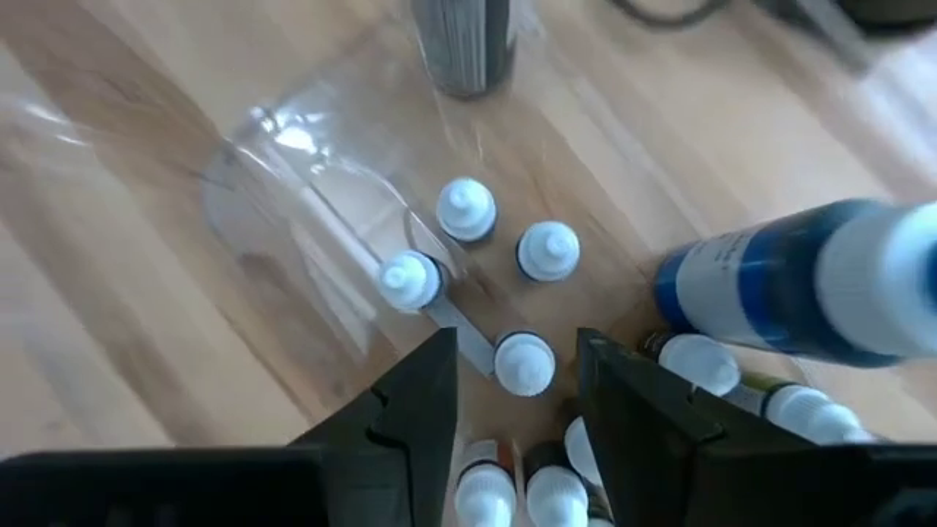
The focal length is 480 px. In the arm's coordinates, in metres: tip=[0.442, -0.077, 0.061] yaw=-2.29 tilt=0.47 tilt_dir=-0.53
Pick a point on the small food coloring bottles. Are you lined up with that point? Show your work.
Small food coloring bottles: pixel (523, 363)
Going straight down, the gripper lands at: (522, 337)
Error right in the image ≈ 0.000 m
Error up in the image ≈ -0.008 m
Image right, in the arm's axes = (cos(yaw), sin(yaw)) = (cos(-2.29), sin(-2.29)) = (-0.659, -0.752)
Image up, in the arm's axes = (-sin(yaw), cos(yaw)) = (0.752, -0.659)
Move = error right × image right + error up × image up = 0.000 × (-0.659, -0.752) + (-0.008) × (0.752, -0.659) = (-0.006, 0.005) m
Goal = tip + move = (0.442, -0.077) + (-0.006, 0.005) = (0.436, -0.072) m
Length of the move = √((-0.006)² + 0.005²) = 0.008 m
Lined up (within 0.02 m)? 0.008 < 0.02, so yes
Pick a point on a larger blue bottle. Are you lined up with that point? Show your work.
Larger blue bottle: pixel (820, 286)
Going straight down, the gripper lands at: (522, 337)
Error right in the image ≈ 0.058 m
Error up in the image ≈ 0.012 m
Image right, in the arm's axes = (cos(yaw), sin(yaw)) = (cos(-2.29), sin(-2.29)) = (-0.659, -0.752)
Image up, in the arm's axes = (-sin(yaw), cos(yaw)) = (0.752, -0.659)
Move = error right × image right + error up × image up = 0.058 × (-0.659, -0.752) + 0.012 × (0.752, -0.659) = (-0.029, -0.052) m
Goal = tip + move = (0.442, -0.077) + (-0.029, -0.052) = (0.413, -0.129) m
Length of the move = √((-0.029)² + (-0.052)²) = 0.060 m
Lined up (within 0.02 m)? 0.060 ≥ 0.02, so no
